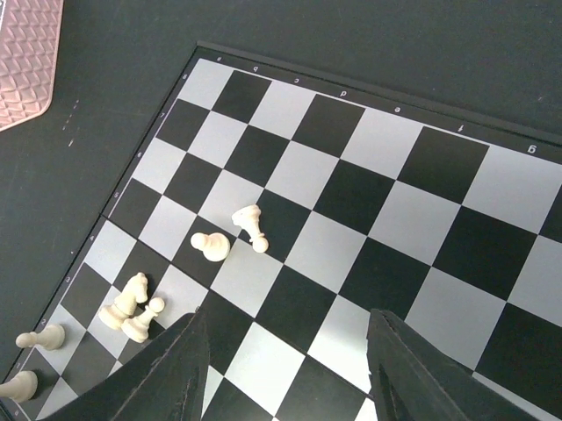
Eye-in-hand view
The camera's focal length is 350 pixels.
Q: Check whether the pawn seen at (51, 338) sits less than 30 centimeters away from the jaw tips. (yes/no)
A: yes
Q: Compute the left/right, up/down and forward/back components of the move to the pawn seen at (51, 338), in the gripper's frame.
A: 14.4 centimeters left, 9.1 centimeters down, 8.1 centimeters forward
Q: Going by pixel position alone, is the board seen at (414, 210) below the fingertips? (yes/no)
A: no
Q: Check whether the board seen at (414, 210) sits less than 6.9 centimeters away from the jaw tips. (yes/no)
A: no
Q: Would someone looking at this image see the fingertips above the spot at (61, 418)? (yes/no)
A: yes
